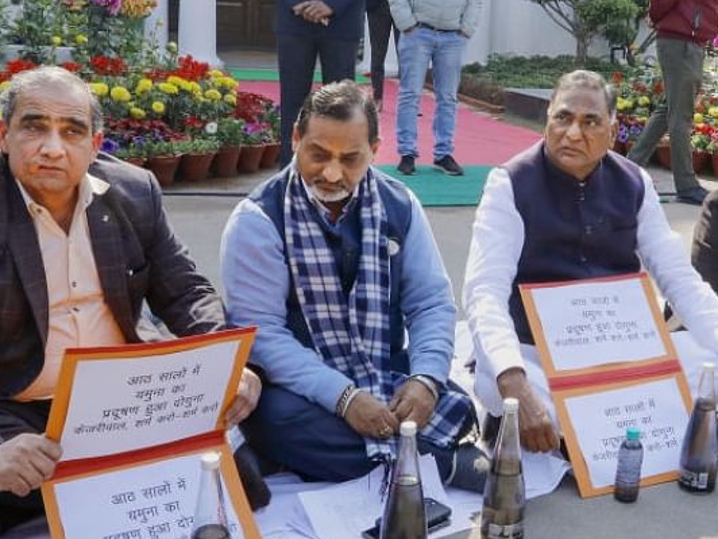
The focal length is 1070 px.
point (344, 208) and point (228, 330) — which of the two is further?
point (344, 208)

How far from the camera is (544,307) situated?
11.2 ft

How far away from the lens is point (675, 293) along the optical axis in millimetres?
3800

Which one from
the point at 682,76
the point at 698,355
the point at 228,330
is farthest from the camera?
the point at 682,76

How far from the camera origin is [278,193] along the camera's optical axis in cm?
338

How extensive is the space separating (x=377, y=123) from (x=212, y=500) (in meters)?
1.29

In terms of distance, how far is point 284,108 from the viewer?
279 inches

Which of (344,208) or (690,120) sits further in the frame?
(690,120)

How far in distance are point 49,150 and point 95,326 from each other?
21.1 inches

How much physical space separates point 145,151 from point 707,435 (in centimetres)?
459

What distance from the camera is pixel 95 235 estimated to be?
2.96 metres

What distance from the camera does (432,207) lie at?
724cm

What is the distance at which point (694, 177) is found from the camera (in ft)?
25.0

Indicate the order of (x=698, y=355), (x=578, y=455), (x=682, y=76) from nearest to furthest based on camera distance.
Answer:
1. (x=578, y=455)
2. (x=698, y=355)
3. (x=682, y=76)

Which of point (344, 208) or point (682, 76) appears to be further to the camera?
point (682, 76)

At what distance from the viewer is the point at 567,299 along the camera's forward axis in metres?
3.46

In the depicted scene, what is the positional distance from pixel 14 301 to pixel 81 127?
49 cm

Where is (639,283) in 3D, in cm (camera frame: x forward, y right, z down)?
(362, 95, 4)

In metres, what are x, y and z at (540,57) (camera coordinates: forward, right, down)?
(16.85, 2.88, -3.36)

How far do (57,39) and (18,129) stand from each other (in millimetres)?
5299

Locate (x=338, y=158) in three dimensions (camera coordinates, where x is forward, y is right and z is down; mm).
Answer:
(3215, -61, -333)

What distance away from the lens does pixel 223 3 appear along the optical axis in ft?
61.3

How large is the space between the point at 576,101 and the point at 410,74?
177 inches
